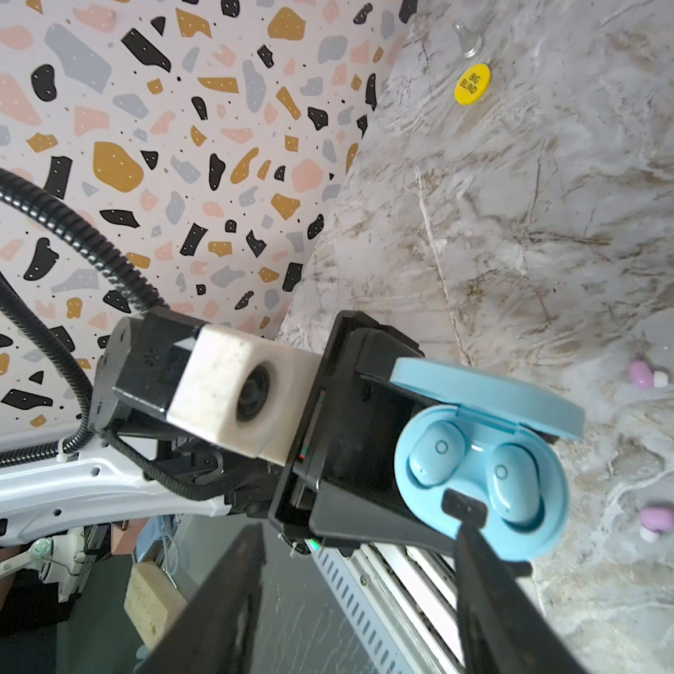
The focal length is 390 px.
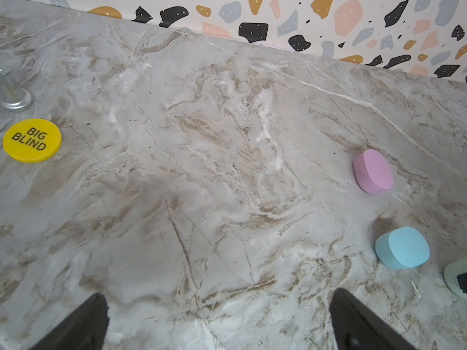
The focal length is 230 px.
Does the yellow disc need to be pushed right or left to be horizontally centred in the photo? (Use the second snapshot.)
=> right
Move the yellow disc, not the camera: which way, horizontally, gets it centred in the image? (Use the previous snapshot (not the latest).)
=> left
